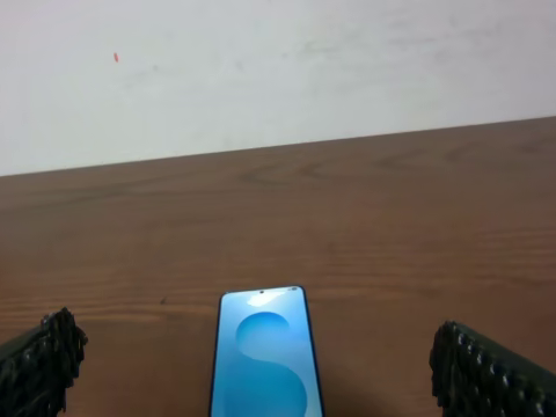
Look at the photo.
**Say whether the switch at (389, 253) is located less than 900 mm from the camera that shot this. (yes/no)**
No switch in view

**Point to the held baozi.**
Held baozi not found

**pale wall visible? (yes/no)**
Yes

